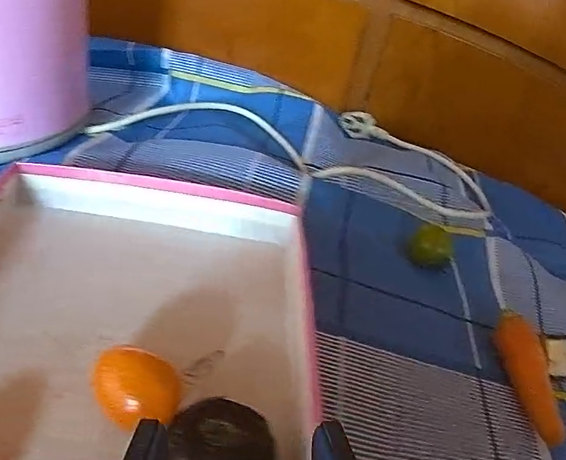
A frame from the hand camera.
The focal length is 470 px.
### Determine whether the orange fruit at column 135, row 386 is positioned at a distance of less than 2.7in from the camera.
No

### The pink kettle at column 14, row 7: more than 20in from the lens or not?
No

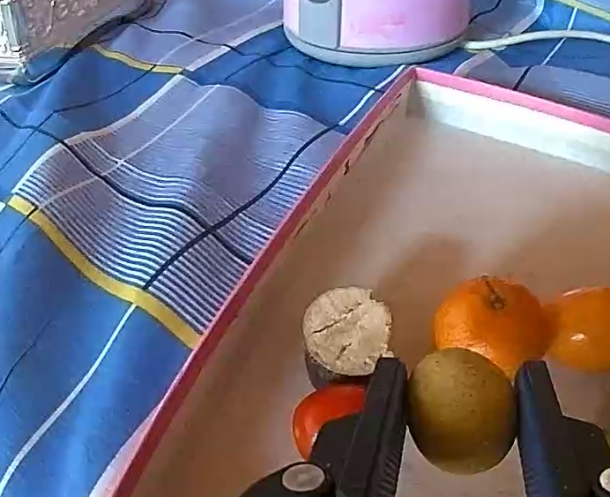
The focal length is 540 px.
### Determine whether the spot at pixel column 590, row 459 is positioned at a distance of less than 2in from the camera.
No

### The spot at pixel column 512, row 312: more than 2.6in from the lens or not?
Yes

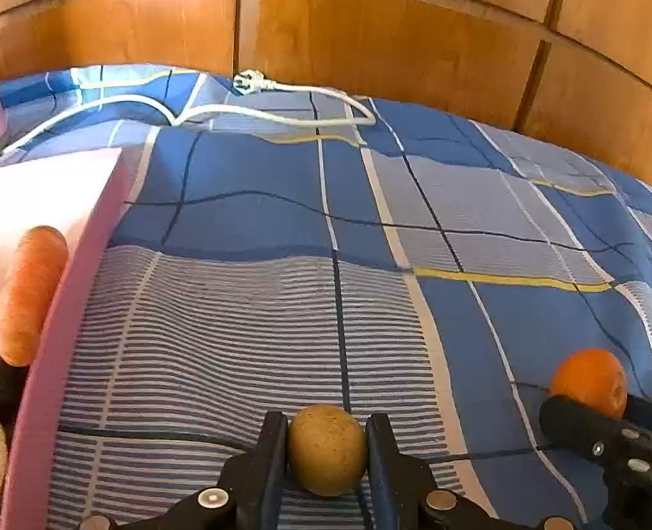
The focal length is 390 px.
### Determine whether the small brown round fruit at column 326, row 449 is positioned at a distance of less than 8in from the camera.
Yes

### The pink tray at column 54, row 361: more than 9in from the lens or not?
No

